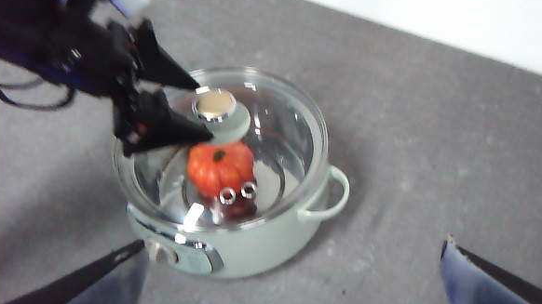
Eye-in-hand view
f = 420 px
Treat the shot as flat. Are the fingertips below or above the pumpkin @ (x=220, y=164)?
Below
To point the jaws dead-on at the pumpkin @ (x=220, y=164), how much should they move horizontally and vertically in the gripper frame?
Left: 8.8 cm, down: 9.9 cm
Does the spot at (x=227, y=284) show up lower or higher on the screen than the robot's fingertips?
Lower
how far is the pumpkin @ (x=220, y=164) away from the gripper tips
Roughly 37.2 cm
